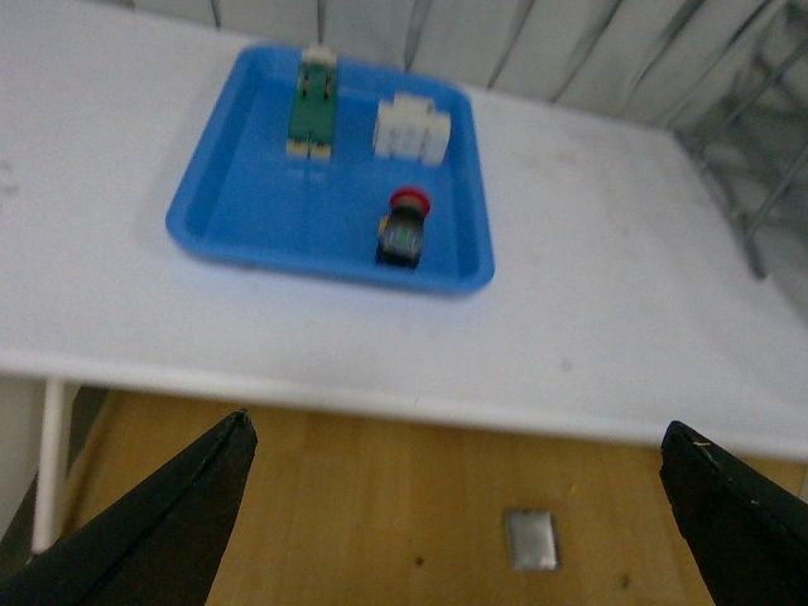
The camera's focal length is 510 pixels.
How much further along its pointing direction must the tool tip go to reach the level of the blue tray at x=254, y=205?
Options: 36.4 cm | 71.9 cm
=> 36.4 cm
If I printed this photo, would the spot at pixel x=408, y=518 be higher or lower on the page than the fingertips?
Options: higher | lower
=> lower
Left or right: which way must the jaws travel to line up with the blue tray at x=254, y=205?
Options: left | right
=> left
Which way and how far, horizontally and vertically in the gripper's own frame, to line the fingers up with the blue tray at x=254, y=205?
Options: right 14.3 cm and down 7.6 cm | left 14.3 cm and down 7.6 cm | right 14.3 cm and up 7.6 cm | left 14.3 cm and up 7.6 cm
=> left 14.3 cm and down 7.6 cm
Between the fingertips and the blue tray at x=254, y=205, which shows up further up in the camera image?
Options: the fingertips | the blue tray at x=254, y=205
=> the blue tray at x=254, y=205
